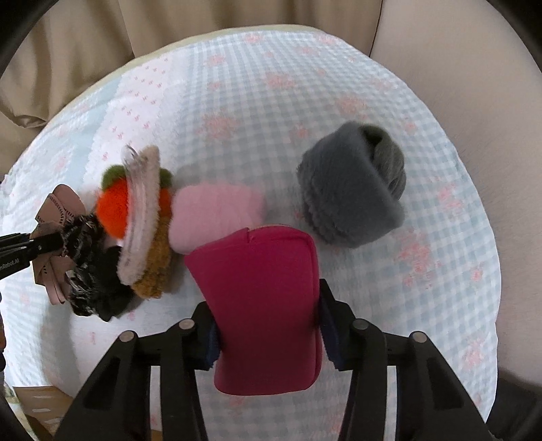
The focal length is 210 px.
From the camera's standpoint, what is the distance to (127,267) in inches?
5.06

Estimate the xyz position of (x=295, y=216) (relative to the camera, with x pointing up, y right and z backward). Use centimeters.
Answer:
(1.2, 2.1, -17.6)

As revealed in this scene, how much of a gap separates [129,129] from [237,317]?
299 millimetres

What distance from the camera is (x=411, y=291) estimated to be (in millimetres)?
150

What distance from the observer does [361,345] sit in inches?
2.68

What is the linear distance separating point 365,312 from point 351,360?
9.8 cm

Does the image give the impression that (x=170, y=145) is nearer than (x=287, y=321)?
No

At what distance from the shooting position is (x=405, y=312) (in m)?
0.14

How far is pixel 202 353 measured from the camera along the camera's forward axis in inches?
2.68

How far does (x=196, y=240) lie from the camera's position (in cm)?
14.6

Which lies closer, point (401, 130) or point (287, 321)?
point (287, 321)

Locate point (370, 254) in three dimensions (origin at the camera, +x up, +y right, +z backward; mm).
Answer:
(-20, 84, -163)

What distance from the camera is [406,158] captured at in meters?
0.19

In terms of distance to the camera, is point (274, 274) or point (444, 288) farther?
point (444, 288)

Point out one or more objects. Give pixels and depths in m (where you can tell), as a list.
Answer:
- grey furry band [352,193]
- magenta soft pouch [261,291]: 0.089 m
- orange plush [112,207]: 0.139 m
- fuzzy hair clip [142,217]: 0.135 m
- bow [57,210]

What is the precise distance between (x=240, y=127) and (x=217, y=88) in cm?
10.0

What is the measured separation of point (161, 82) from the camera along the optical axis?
258 millimetres

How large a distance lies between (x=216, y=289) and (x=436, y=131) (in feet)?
1.07
